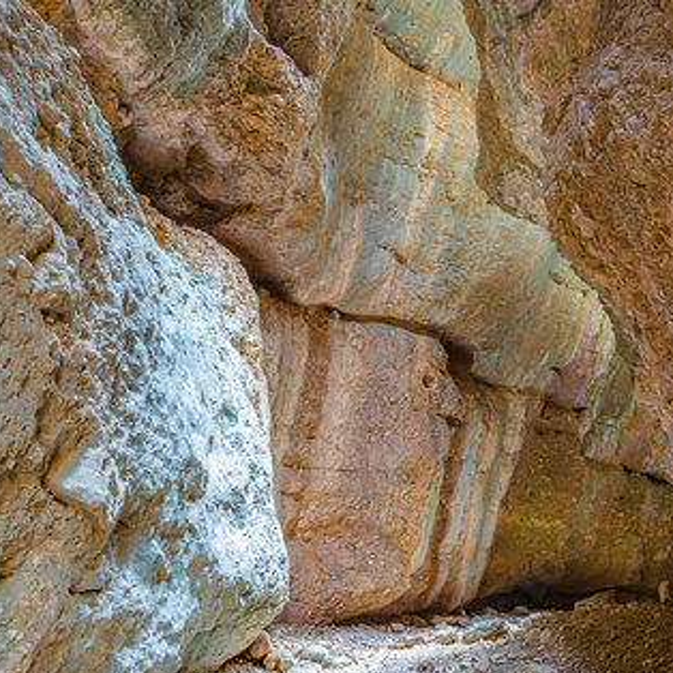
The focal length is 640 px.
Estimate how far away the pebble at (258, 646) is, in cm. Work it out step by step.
Edges: (268, 633), (246, 658)
Real span ≈ 21.0 cm
Span in pixels = √((268 − 246)² + (658 − 633)²) = 33 px
Depth = focal length × real span / span in pixels = 640 × 21.0 / 33 = 407.3 cm
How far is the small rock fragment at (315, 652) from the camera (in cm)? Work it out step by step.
Edges: (300, 650), (327, 655)
Real span ≈ 20.9 cm
Span in pixels = √((327 − 300)² + (655 − 650)²) = 27 px
Depth = focal length × real span / span in pixels = 640 × 20.9 / 27 = 495.4 cm
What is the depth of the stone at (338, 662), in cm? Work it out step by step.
Edges: (320, 662), (352, 660)
Real span ≈ 23.4 cm
Span in pixels = √((352 − 320)² + (662 − 660)²) = 32 px
Depth = focal length × real span / span in pixels = 640 × 23.4 / 32 = 468.0 cm
